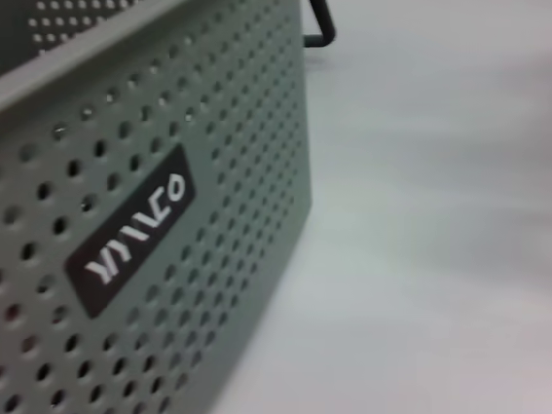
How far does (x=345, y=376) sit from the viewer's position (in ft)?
0.81

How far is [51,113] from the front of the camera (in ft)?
0.43

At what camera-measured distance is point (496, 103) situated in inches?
16.77

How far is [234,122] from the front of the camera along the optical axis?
0.21 m

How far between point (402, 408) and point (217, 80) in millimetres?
142

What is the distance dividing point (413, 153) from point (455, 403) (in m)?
0.19

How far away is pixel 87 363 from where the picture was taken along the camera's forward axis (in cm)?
15.8

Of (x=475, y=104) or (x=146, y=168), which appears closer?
(x=146, y=168)

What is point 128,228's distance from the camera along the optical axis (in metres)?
0.17

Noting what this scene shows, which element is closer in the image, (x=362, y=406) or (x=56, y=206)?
(x=56, y=206)

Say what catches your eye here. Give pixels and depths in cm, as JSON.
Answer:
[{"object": "black label", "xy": [137, 229], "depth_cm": 16.9}]

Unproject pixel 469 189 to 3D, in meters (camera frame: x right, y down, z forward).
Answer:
(0.111, -0.010, 0.346)

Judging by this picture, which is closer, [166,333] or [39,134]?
[39,134]

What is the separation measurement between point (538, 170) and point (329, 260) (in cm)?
14.2

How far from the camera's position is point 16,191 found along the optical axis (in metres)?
0.13

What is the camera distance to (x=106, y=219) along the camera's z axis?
0.16 metres

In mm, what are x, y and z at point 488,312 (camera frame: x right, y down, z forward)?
(94, 47, 268)

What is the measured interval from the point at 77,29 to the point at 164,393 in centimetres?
25.9
